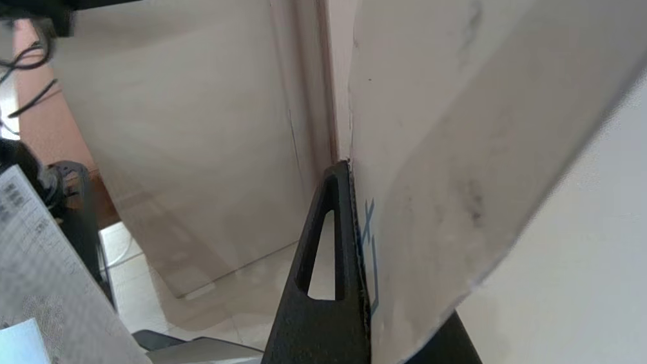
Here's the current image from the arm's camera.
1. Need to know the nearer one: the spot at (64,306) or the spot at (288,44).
spot at (64,306)
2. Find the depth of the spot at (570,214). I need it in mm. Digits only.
301
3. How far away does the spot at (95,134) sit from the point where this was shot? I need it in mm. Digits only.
696
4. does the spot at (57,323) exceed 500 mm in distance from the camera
no
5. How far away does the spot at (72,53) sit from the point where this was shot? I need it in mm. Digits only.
608
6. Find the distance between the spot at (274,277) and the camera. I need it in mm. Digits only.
1073
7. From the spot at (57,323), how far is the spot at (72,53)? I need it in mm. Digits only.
456
